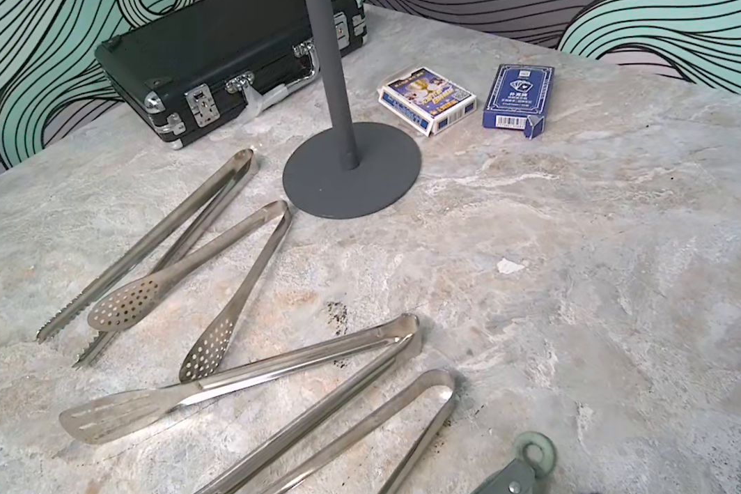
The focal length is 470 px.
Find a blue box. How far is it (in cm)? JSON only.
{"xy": [519, 97], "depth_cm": 50.8}
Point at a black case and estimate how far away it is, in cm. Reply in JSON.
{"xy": [180, 65], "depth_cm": 54.8}
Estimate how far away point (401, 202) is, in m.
0.452
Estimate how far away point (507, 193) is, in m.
0.442
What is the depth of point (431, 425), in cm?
30.2
